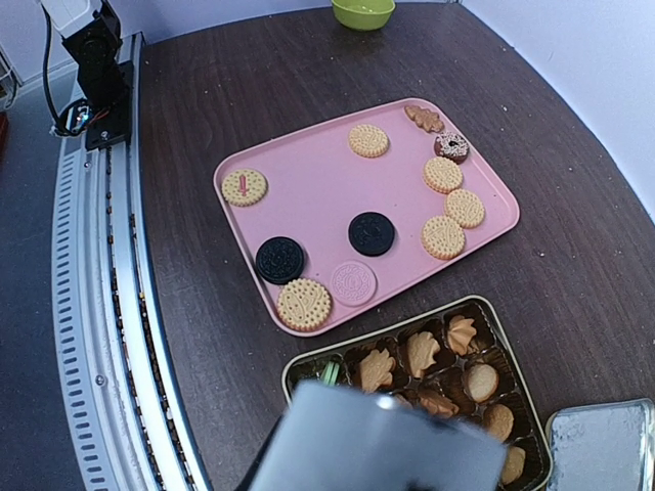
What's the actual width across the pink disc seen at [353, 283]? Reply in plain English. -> A grasp on the pink disc seen at [353, 283] requires a jaw opening of about 4 centimetres.
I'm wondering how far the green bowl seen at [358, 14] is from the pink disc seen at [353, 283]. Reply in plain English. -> Measured in 3D, the distance from the pink disc seen at [353, 283] to the green bowl seen at [358, 14] is 44 centimetres.
